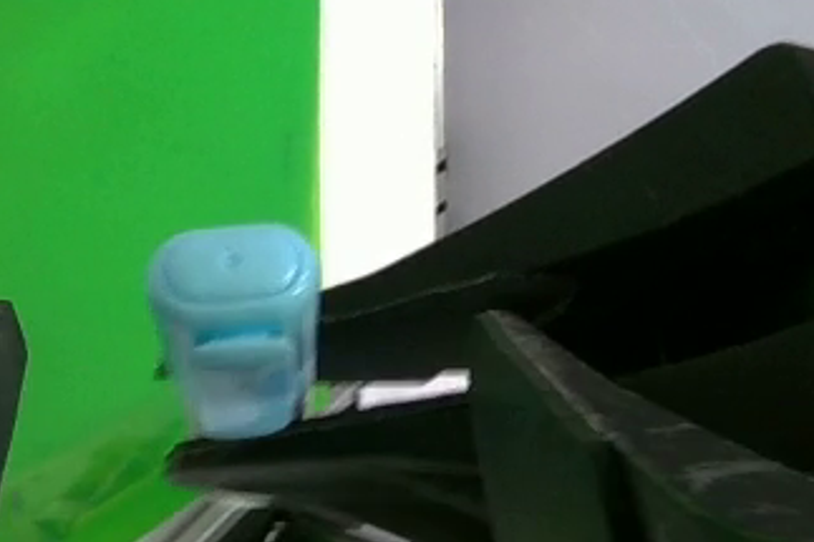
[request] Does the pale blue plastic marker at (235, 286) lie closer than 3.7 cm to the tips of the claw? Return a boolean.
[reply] True
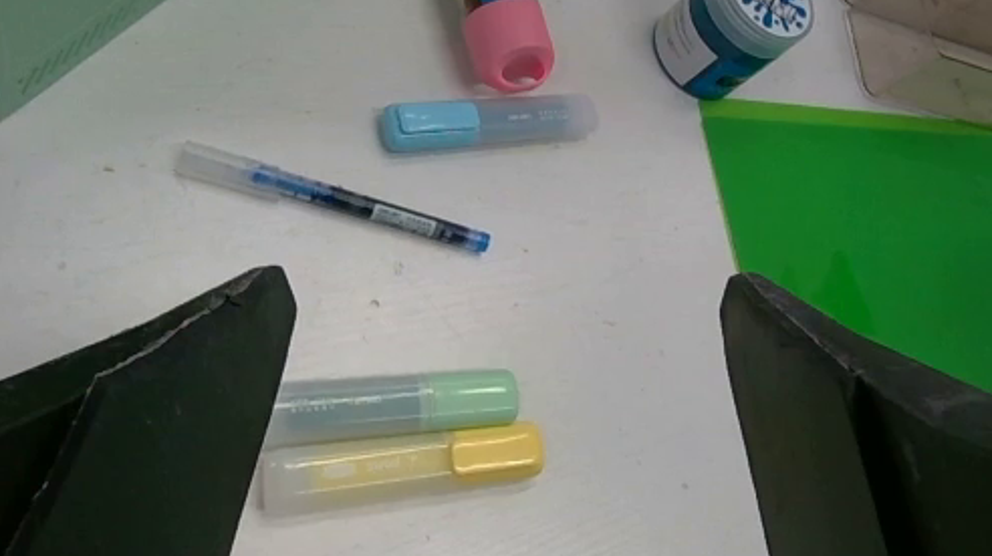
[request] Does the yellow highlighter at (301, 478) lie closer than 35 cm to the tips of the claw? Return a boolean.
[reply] True
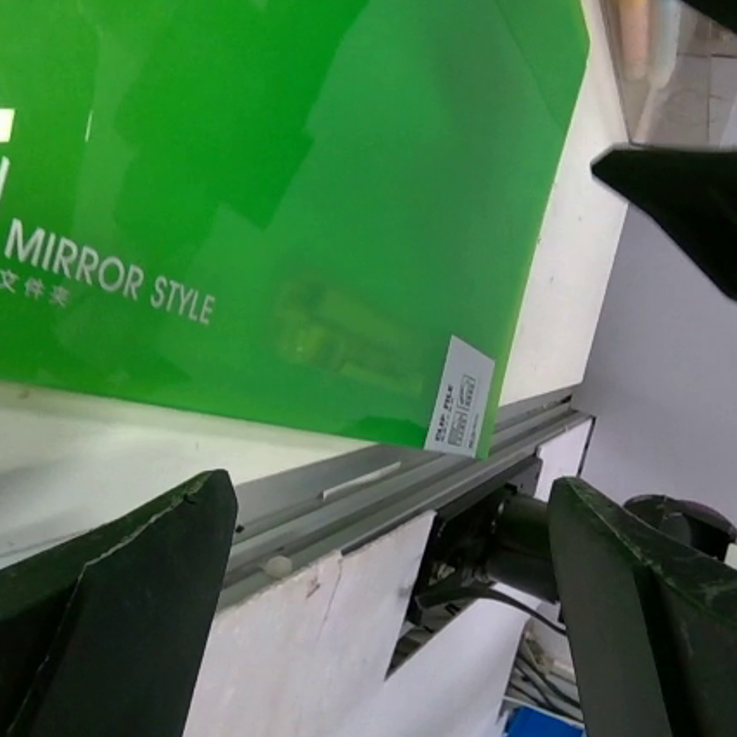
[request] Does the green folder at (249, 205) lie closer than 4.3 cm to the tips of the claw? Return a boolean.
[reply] False
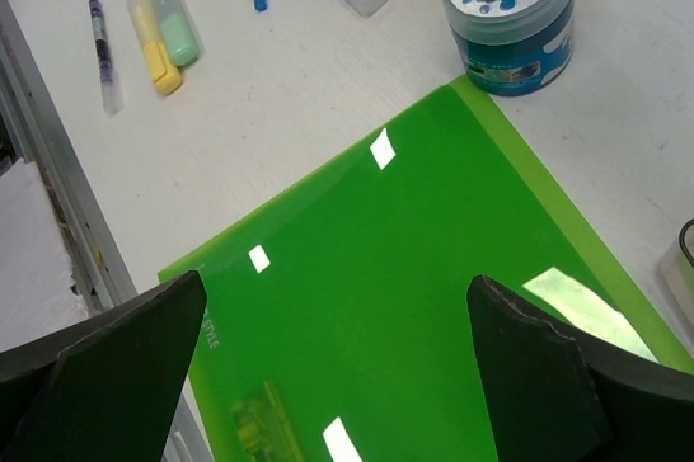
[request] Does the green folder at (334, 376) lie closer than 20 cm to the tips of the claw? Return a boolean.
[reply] True
